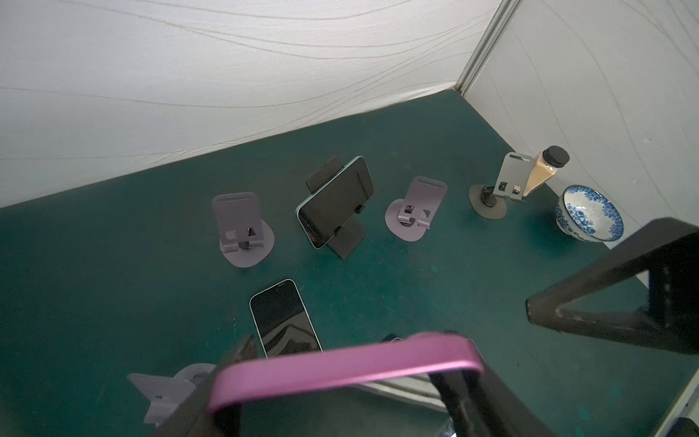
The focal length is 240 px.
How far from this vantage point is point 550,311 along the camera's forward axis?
0.442ft

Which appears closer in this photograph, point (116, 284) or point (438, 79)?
point (116, 284)

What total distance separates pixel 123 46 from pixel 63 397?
414mm

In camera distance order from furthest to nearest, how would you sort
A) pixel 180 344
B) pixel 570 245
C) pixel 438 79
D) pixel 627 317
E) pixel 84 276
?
1. pixel 438 79
2. pixel 570 245
3. pixel 84 276
4. pixel 180 344
5. pixel 627 317

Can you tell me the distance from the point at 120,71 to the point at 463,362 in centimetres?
48.2

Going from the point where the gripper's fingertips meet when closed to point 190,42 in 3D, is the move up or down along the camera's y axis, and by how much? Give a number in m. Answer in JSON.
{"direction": "up", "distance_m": 0.271}

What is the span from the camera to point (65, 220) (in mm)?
394

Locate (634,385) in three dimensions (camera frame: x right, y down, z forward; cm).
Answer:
(46.6, 26.4, 39.5)

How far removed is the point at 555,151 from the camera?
18.67 inches

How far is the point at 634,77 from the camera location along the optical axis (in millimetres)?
449

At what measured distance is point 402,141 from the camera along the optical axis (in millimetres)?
584

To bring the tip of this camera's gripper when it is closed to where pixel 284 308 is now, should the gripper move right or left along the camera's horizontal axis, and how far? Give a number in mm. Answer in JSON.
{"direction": "left", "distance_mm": 92}

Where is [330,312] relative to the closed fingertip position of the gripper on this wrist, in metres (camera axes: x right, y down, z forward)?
(-0.023, 0.098, 0.290)

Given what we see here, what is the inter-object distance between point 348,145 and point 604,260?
0.474m

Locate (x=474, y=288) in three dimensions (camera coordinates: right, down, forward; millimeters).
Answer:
(230, 130, 436)

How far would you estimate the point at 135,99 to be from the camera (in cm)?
36.9

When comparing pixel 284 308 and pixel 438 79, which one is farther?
pixel 438 79

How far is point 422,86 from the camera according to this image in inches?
26.30

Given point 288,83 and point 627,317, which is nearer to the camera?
point 627,317

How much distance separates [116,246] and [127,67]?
0.250 m

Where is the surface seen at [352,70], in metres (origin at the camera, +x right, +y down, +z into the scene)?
(0.015, -0.273, 0.514)

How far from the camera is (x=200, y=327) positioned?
0.350 metres

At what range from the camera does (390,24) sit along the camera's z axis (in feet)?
1.542

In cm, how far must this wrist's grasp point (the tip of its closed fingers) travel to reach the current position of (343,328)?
30.6

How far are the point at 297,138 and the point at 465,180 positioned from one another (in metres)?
0.386

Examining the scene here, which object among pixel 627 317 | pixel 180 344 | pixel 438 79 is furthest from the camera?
pixel 438 79

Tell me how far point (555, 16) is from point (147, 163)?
2.845 feet
